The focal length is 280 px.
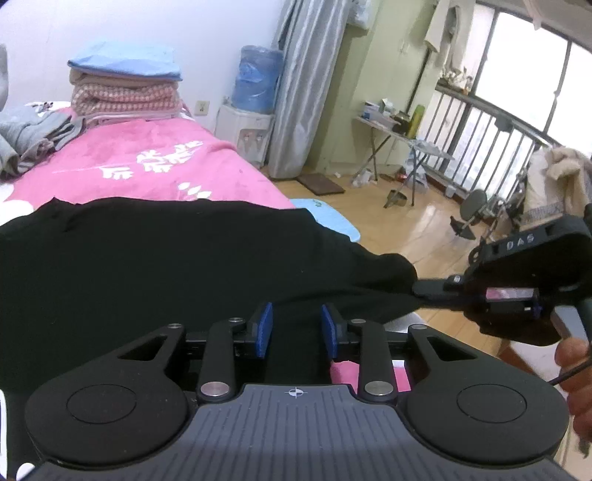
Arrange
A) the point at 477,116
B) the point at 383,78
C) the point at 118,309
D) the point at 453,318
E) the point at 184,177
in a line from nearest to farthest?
1. the point at 118,309
2. the point at 184,177
3. the point at 453,318
4. the point at 383,78
5. the point at 477,116

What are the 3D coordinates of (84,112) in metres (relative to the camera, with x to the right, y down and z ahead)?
(-0.401, -0.247, 0.365)

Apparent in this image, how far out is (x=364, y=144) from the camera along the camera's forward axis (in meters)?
1.820

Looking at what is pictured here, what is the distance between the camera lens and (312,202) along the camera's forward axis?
87.6 cm

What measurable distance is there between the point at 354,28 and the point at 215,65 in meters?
0.822

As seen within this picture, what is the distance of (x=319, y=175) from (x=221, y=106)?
76.6cm

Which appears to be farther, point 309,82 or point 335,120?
point 335,120

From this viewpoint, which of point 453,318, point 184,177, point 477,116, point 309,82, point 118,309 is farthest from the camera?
point 477,116

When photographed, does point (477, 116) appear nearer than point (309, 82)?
No

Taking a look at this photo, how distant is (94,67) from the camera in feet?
1.065

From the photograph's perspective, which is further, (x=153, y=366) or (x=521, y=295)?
(x=521, y=295)

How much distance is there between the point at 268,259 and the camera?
21.1 cm

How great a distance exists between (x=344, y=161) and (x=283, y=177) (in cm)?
50.2

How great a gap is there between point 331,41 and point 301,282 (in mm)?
1438

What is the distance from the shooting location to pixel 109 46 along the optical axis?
37.6 centimetres

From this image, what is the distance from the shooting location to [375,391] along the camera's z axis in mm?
61

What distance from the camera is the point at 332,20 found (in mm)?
1071

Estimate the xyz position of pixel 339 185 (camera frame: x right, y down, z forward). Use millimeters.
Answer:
(281, -381, 1785)

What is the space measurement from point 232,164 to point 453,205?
243.3cm

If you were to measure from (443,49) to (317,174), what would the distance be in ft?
4.800

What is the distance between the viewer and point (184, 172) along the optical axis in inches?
11.86

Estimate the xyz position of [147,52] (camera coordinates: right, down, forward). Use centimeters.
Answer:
(-32.8, -41.9, 43.5)

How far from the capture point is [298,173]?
5.332 feet
